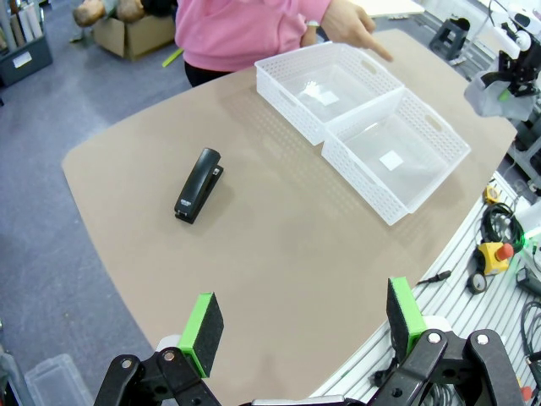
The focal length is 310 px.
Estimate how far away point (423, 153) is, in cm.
64.0
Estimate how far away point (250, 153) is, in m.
0.566
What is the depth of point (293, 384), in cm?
38.3
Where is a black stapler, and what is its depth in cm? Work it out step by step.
Location: (205, 173)
Edge pixels: (180, 219), (217, 152)
Apparent size = sqrt((217 - 180)^2 + (219 - 152)^2) = 77 px
Real size ≈ 12.2 cm
Depth = focal length * real size / apparent size = 310 * 12.2 / 77 = 49.1 cm
